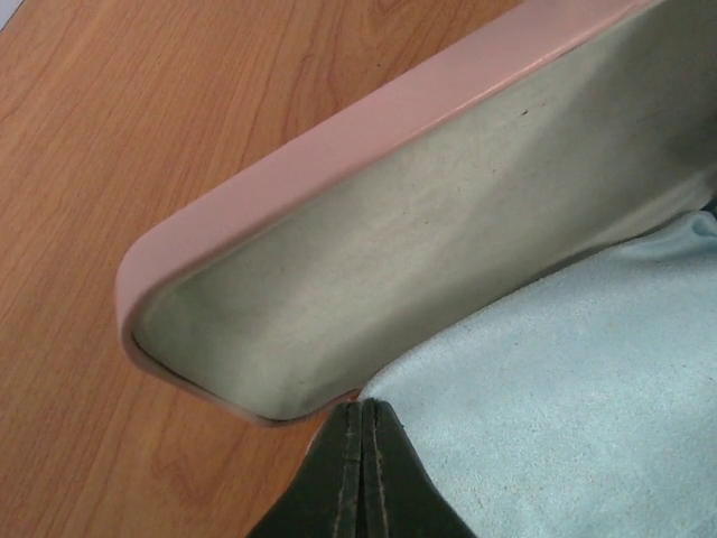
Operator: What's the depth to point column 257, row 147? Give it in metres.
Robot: 0.168 meters.
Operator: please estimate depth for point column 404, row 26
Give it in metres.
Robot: 0.175 meters.
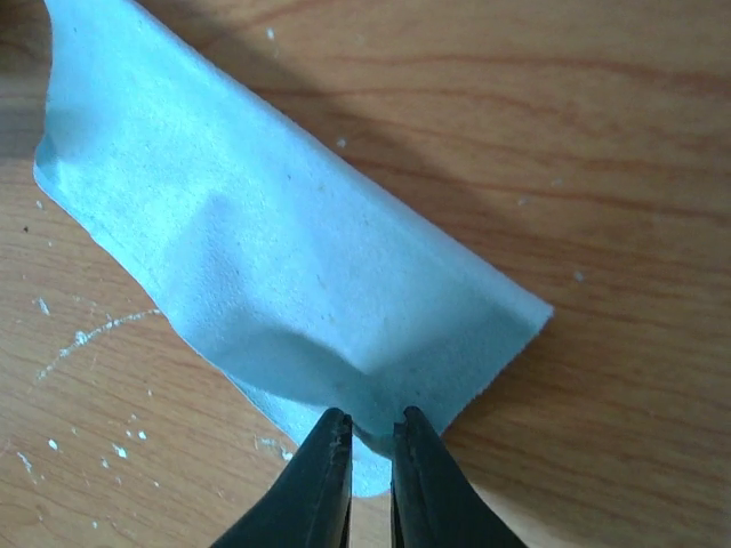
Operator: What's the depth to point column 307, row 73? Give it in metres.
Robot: 0.093 meters.
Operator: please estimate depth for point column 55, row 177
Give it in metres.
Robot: 0.133 meters.
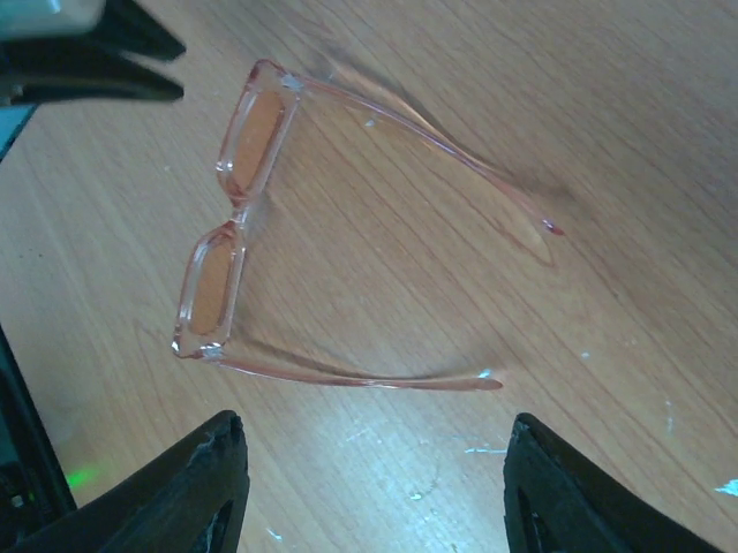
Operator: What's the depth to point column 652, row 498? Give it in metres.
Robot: 0.165 meters.
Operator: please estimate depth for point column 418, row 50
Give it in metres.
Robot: 0.211 meters.
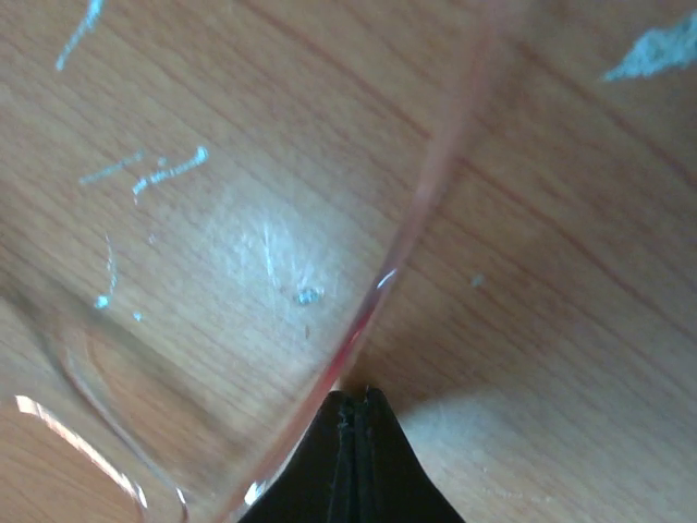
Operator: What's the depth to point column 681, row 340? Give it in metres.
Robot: 0.075 meters.
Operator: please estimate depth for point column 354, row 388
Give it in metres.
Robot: 0.095 meters.
